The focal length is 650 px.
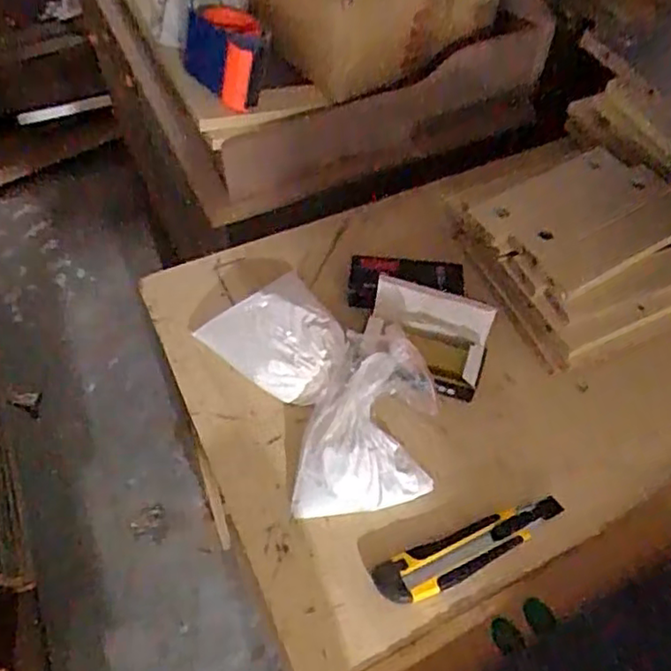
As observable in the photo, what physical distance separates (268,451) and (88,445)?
1131mm

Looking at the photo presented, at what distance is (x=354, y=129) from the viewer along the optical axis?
83.6cm

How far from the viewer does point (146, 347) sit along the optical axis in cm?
175.4

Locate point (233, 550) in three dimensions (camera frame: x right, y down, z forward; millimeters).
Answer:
(-214, 451, 1352)

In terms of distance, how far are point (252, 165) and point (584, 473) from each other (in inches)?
20.62

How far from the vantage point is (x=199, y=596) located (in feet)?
4.312

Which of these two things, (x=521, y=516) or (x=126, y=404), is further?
(x=126, y=404)

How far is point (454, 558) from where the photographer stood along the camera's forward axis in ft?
1.791

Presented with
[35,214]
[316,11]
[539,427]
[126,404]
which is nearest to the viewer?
[539,427]

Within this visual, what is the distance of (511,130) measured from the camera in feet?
3.052

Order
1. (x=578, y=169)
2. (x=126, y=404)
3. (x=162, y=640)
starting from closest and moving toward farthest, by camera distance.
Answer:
(x=578, y=169) < (x=162, y=640) < (x=126, y=404)

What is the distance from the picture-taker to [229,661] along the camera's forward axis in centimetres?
125.2

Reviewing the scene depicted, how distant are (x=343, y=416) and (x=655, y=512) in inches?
11.58

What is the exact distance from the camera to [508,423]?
631mm

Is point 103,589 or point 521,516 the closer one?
point 521,516

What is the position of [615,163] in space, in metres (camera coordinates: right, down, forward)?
(0.310, -0.190, 0.714)

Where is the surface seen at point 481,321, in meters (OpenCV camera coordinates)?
(0.148, -0.014, 0.652)

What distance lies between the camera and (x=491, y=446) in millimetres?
611

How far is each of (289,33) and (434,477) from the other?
0.588 m

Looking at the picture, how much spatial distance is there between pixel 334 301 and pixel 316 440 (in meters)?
0.198

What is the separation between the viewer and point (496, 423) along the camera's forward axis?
2.062 ft

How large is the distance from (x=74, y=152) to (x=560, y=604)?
1710 mm

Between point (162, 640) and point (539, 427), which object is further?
point (162, 640)
